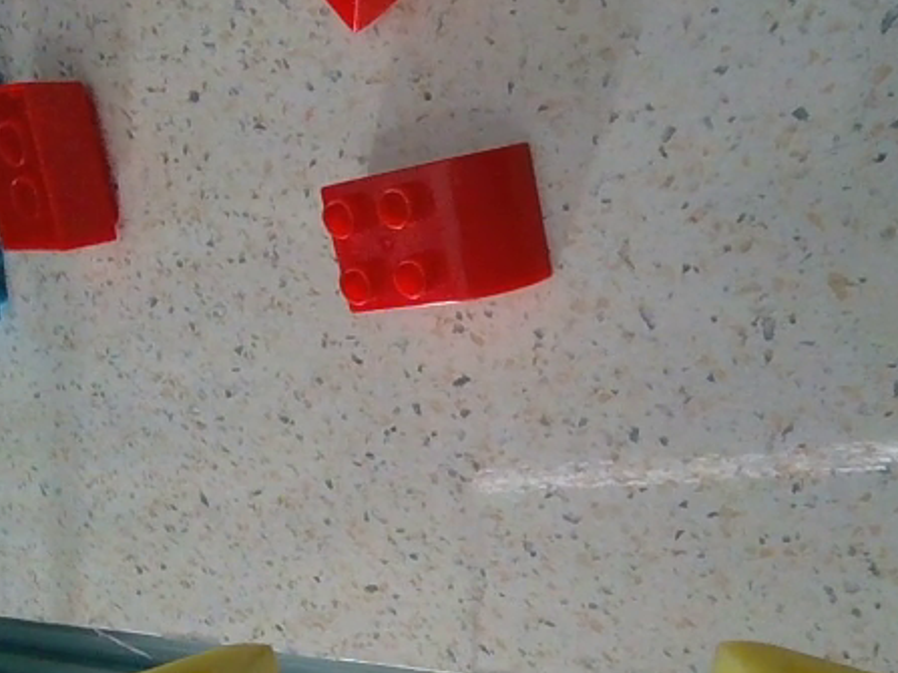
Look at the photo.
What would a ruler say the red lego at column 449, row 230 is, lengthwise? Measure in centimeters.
5
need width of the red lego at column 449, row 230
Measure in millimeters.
30
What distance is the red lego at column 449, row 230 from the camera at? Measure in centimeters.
18
